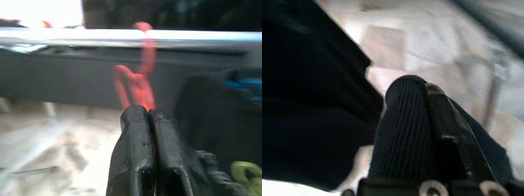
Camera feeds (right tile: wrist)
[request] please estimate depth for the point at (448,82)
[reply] The camera is 31.7 in from the point at (448,82).
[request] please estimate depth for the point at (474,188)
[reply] The camera is 2.5 in from the point at (474,188).
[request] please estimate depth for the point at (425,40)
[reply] The camera is 35.6 in from the point at (425,40).
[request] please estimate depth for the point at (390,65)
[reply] The camera is 34.1 in from the point at (390,65).
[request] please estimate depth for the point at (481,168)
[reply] The camera is 2.9 in from the point at (481,168).
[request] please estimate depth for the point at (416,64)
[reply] The camera is 33.6 in from the point at (416,64).
